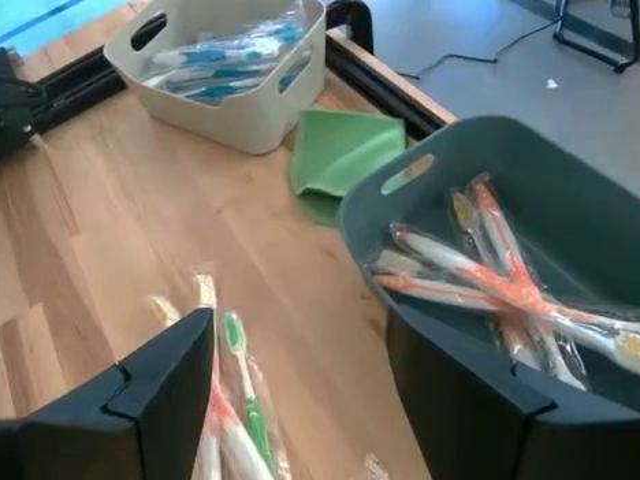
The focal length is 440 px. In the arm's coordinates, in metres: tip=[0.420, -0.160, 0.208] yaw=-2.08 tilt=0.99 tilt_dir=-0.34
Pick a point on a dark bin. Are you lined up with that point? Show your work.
Dark bin: pixel (585, 205)
Where the gripper would land if it went straight down: (364, 459)
Gap right in the image ~ 0.155 m
Gap up in the image ~ 0.127 m
Image right, in the arm's axes = (cos(yaw), sin(yaw)) = (cos(-2.08), sin(-2.08)) = (-0.487, -0.873)
Image up, in the arm's axes = (-sin(yaw), cos(yaw)) = (0.873, -0.487)
Move = gap right * image right + gap up * image up = 0.155 * (-0.487, -0.873) + 0.127 * (0.873, -0.487) = (0.035, -0.197) m
Target = tip + move = (0.420, -0.160) + (0.035, -0.197) = (0.455, -0.357) m
Length of the move = sqrt(0.035**2 + (-0.197)**2) = 0.200 m
Lined up (within 0.02 m)? 0.200 >= 0.02, so no
